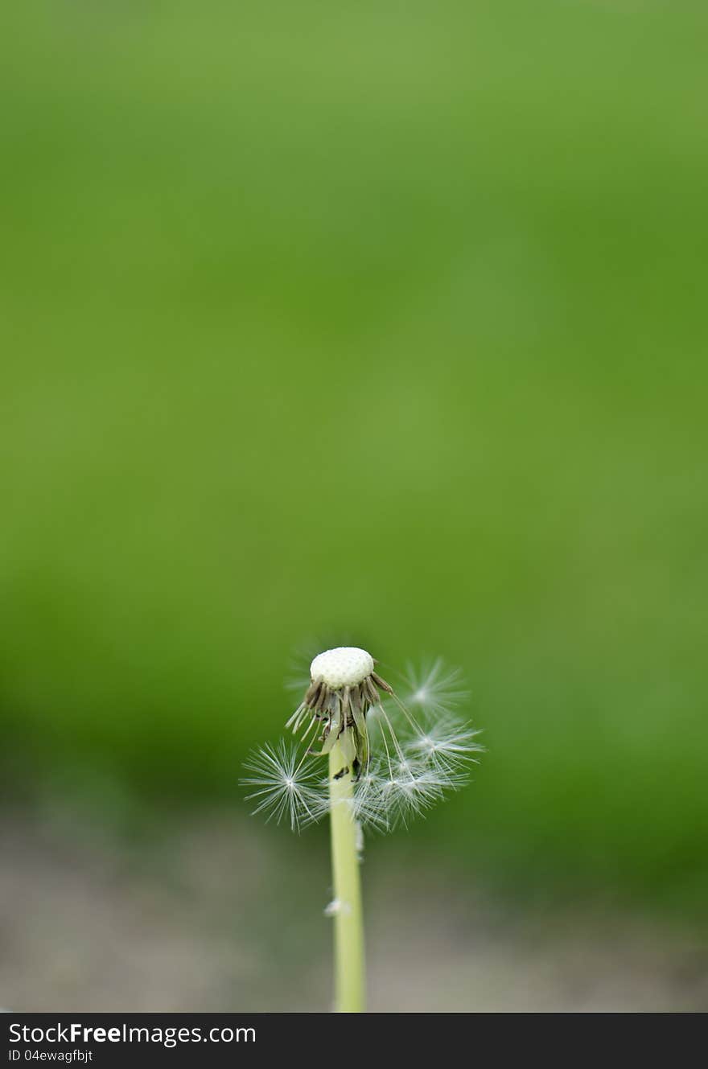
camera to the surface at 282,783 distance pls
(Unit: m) It's 0.272 m away.
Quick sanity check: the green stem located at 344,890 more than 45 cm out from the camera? nope
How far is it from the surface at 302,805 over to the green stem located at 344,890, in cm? My estimate is 2.6 cm.
